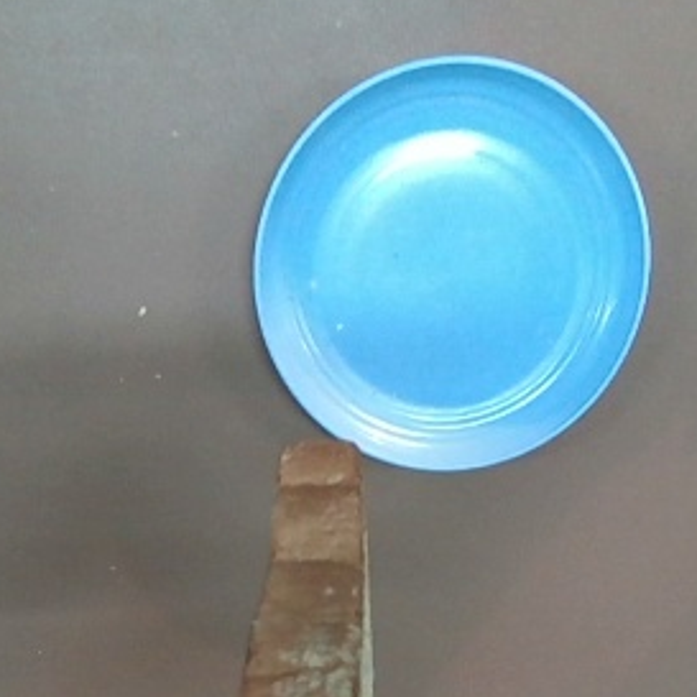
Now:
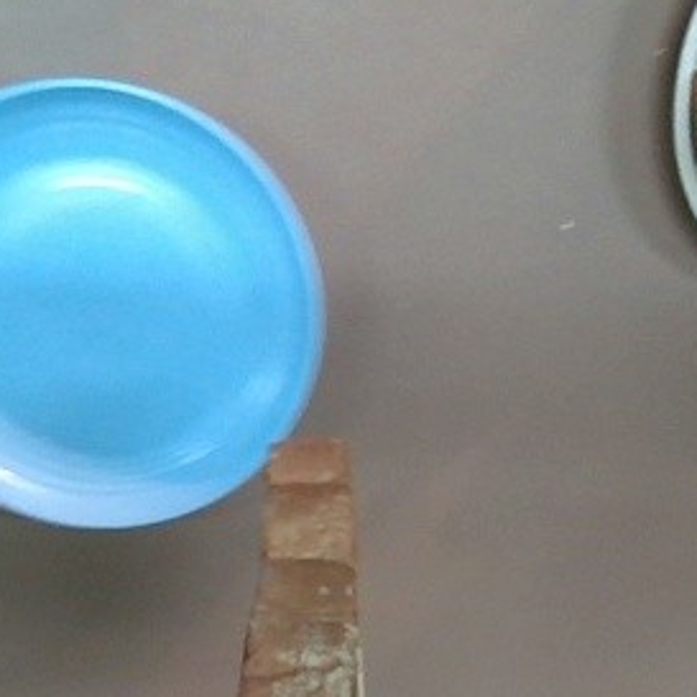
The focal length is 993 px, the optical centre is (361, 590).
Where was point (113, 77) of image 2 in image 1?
[454, 56]
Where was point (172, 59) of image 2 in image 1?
[505, 32]
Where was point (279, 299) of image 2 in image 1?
[607, 242]
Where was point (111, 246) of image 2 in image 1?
[454, 209]
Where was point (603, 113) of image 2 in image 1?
out of view
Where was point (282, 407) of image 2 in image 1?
[611, 343]
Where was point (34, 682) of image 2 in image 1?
[382, 623]
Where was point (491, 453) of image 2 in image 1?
out of view
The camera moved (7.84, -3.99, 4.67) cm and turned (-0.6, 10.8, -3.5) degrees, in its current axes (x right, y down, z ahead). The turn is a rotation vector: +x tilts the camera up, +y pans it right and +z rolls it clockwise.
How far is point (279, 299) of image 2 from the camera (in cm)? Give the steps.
In image 1: (607, 242)
Lens distortion: small
Without the rotation = (607, 242) rotated by (0.6, -10.8, 3.5) degrees = (436, 251)
Disparity in x = 436 − 279 = 157 px
Pixels from centre = 436 − 361 = 75 px
Depth = (focal length × move right − pixels from centre × move ahead) ÷ disparity = (993 × 7.84 − 75 × 4.67) ÷ 157 = (7785.12 − 350.25) ÷ 157 = 7434.87 ÷ 157 = 47.4 cm
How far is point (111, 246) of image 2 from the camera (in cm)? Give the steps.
In image 1: (454, 209)
Lens distortion: small
Without the rotation = (454, 209) rotated by (0.6, -10.8, 3.5) degrees = (290, 198)
Disparity in x = 290 − 111 = 179 px
Pixels from centre = 290 − 361 = -71 px
Depth = (focal length × move right − pixels from centre × move ahead) ÷ disparity = (993 × 7.84 − (-71) × 4.67) ÷ 179 = (7785.12 − (-331.57)) ÷ 179 = 8116.69 ÷ 179 = 45.3 cm
